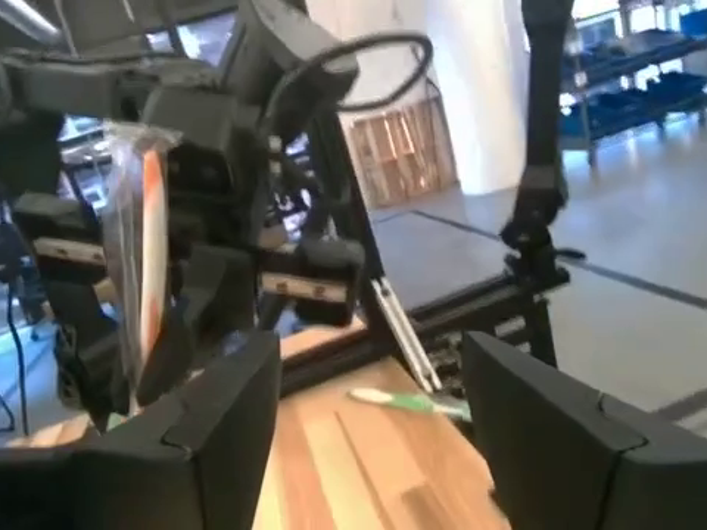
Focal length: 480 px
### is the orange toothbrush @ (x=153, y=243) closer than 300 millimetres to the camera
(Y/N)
Y

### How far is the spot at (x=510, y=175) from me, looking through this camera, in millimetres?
about 4068 millimetres

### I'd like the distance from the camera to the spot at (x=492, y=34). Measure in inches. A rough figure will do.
about 148 inches

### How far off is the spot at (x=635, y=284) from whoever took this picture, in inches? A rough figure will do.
about 93 inches

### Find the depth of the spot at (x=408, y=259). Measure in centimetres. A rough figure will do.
about 339 centimetres

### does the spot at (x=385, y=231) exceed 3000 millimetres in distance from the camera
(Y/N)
Y

